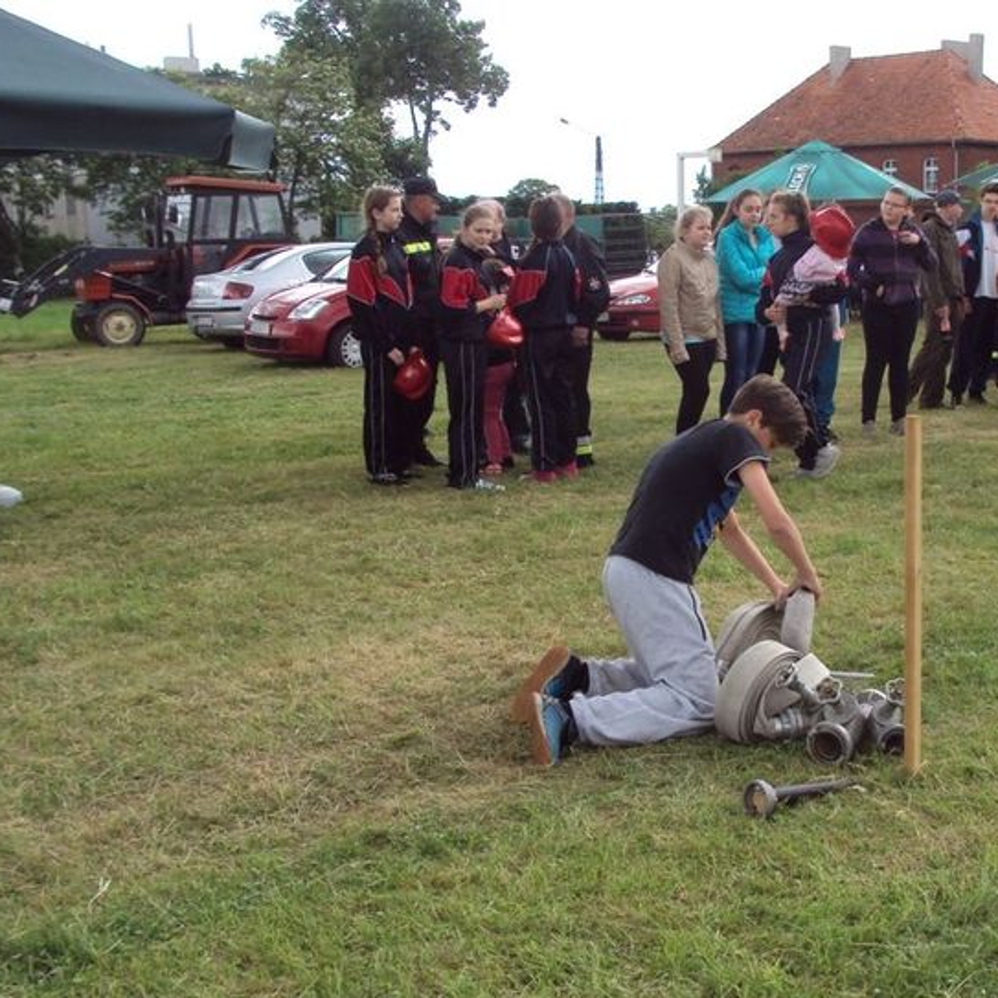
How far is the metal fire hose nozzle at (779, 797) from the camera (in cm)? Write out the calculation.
Edges: (743, 788), (858, 786)
Actual span ≈ 32.9 cm
Span in pixels = √((858 − 743)² + (788 − 786)²) = 115 px
Focal length ≈ 1450 px
Depth = focal length × actual span / span in pixels = 1450 × 32.9 / 115 = 414.8 cm
